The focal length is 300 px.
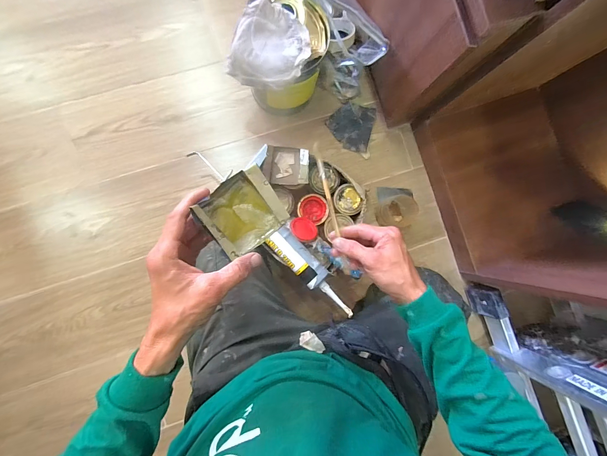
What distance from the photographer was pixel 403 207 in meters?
0.801

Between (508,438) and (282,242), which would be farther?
(282,242)

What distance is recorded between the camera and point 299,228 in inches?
26.81

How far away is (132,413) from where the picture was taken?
275mm

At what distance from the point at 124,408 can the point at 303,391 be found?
20.1 centimetres

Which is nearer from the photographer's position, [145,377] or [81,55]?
[145,377]

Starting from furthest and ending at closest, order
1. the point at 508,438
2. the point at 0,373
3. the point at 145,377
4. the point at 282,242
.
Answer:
the point at 0,373
the point at 282,242
the point at 508,438
the point at 145,377

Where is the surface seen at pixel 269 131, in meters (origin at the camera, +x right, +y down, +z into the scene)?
(-0.091, -0.259, 0.808)

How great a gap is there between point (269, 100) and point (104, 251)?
1.771 feet

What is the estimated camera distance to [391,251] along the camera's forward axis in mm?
374

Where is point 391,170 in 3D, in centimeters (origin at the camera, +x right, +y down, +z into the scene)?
(23.9, -15.6, 81.0)

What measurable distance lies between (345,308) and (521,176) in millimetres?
629

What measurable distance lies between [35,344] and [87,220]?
1.030ft

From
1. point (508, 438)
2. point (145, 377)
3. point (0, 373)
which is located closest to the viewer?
point (145, 377)

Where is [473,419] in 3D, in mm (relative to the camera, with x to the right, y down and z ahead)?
(194, 219, 342)

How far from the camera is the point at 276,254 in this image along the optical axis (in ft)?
2.081

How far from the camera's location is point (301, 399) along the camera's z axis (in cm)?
36.2

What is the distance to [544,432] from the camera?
0.320 m

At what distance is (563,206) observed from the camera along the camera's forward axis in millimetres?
779

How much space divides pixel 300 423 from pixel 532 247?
32.98 inches

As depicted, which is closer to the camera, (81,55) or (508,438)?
(508,438)

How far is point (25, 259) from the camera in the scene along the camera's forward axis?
717 mm

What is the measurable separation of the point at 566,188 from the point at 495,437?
28.59 inches
